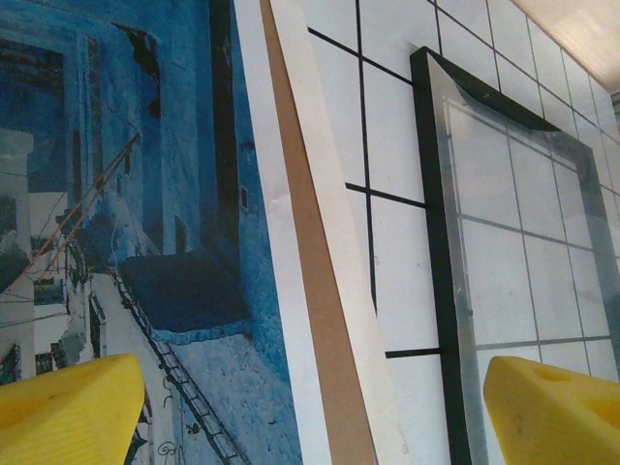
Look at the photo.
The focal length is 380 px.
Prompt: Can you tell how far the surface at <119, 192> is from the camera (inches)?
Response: 6.1

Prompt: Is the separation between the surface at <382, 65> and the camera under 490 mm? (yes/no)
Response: yes

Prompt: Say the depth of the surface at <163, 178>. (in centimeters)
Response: 16.5

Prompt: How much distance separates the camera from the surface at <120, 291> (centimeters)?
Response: 14.7

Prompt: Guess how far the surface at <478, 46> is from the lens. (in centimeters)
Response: 38.1

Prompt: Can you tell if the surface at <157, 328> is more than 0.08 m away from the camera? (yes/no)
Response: yes

